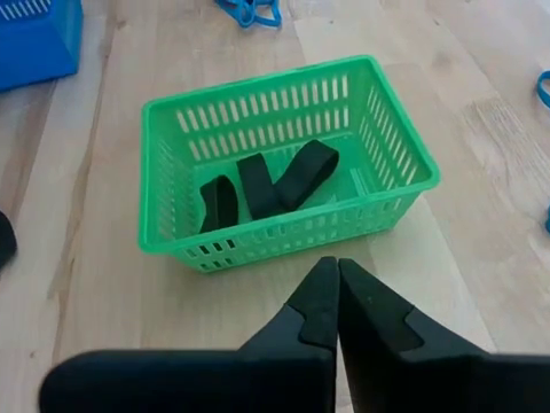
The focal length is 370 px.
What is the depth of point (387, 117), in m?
0.222
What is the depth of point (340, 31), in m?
0.359
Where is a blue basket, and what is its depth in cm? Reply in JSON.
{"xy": [9, 40], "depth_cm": 30.6}
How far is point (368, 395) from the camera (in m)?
0.073
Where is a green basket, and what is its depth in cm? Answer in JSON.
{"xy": [328, 102], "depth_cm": 25.7}
